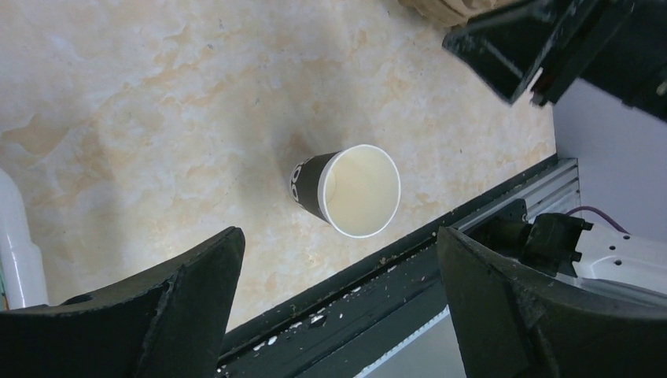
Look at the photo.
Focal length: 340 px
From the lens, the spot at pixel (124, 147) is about 309 millimetres away.
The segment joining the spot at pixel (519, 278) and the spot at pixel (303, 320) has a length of 373 millimetres.
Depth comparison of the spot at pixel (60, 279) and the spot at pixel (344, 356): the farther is the spot at pixel (344, 356).
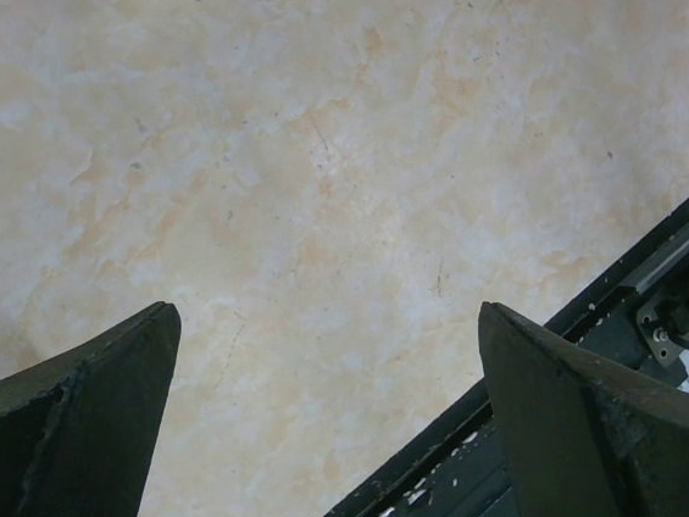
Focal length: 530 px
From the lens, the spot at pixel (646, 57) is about 470 millimetres away.
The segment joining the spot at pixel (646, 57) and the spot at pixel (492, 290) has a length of 254 millimetres.
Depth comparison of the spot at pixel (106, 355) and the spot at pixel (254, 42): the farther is the spot at pixel (254, 42).
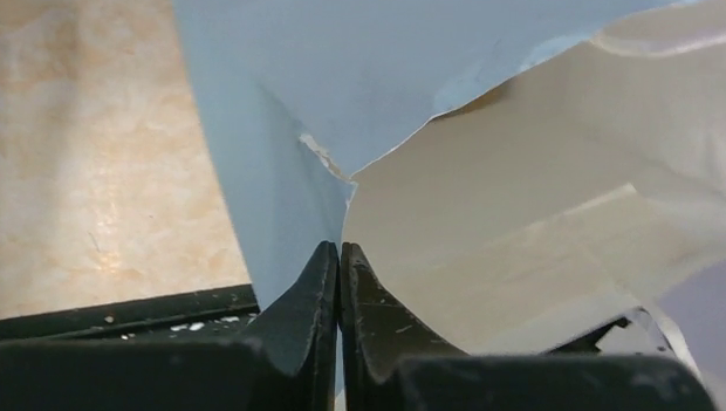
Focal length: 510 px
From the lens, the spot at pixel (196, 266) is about 463 millimetres away.
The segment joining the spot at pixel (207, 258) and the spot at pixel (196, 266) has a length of 13 millimetres.
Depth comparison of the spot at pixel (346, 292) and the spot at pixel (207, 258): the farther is the spot at pixel (207, 258).
